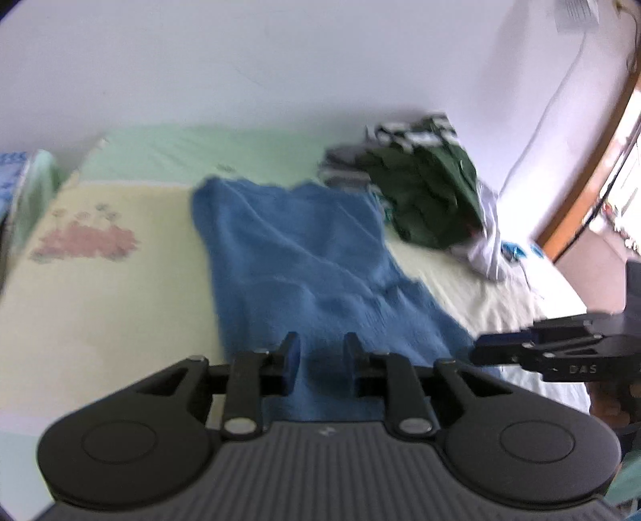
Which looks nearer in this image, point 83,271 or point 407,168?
point 83,271

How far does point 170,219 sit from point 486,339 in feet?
1.109

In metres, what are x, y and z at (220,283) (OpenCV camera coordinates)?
(-0.093, 0.012, 0.246)

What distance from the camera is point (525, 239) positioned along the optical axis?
1.131 meters

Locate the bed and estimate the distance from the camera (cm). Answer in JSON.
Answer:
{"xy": [100, 281], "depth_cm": 21.1}

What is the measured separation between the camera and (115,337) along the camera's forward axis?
18.4cm

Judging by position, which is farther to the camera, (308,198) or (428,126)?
(428,126)

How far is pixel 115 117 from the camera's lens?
402 mm

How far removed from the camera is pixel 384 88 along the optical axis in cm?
54.9

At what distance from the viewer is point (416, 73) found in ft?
1.756

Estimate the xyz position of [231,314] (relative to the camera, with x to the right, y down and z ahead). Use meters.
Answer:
(-0.077, 0.035, 0.225)

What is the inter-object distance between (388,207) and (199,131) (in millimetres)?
376

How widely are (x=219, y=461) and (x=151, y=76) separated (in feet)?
1.941

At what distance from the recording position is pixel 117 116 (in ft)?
1.321

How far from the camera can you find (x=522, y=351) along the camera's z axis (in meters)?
0.176

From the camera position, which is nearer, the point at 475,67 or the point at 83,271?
the point at 83,271

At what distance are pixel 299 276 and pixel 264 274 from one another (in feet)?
0.099

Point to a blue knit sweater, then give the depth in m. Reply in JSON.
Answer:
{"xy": [305, 265], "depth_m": 0.264}

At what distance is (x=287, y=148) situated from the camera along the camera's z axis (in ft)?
1.761
